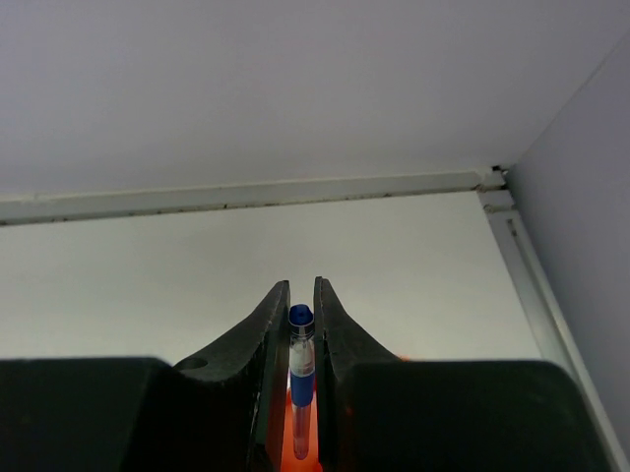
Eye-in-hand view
Of point x=541, y=411 and the blue pen at x=301, y=369, the lower depth value goes to point x=541, y=411.
Measured point to point, point x=126, y=80 and the blue pen at x=301, y=369 are 10.8 inches apart.
Point x=164, y=313 is at a depth of 13.7 inches.
